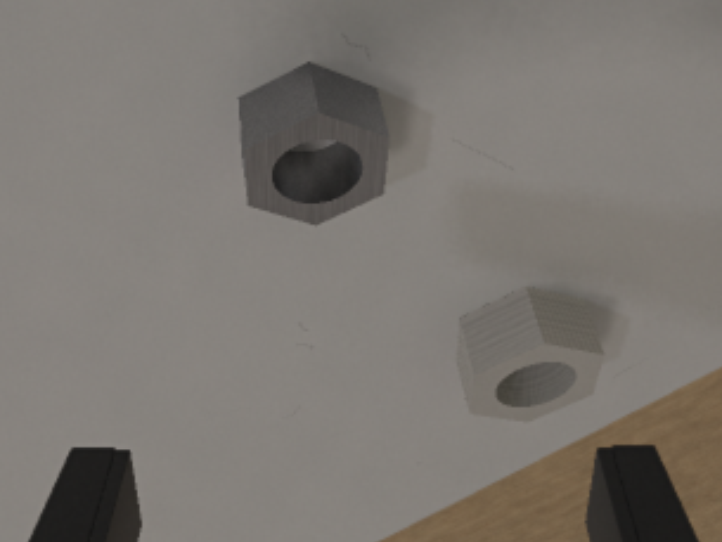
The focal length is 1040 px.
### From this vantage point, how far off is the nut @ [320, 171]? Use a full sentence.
Measured from the camera, the nut @ [320, 171] is 20.0 cm away.

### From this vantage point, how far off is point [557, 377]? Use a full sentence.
Measured from the camera, point [557, 377] is 26.5 cm away.

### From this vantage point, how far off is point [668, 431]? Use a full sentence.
Measured from the camera, point [668, 431] is 218.5 cm away.

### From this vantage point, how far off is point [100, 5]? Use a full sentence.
Measured from the camera, point [100, 5] is 16.9 cm away.

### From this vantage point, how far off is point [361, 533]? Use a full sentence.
Measured from the camera, point [361, 533] is 35.0 cm away.

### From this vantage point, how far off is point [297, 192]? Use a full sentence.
Measured from the camera, point [297, 192] is 19.6 cm away.

